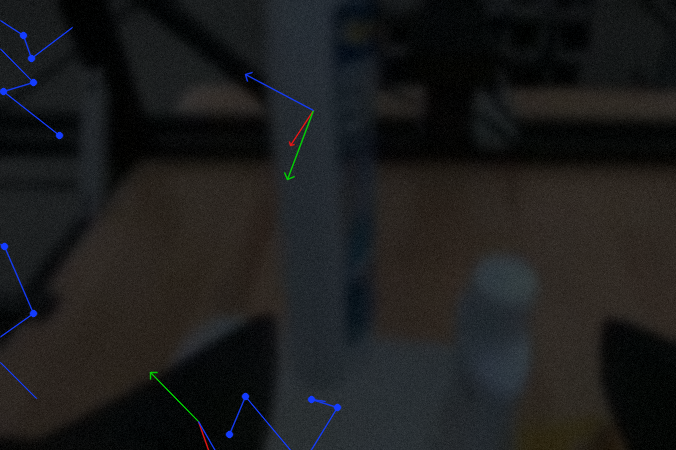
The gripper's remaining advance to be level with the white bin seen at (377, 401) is 213 millimetres.
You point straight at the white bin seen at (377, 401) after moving 23 millimetres to the left and 172 millimetres down.
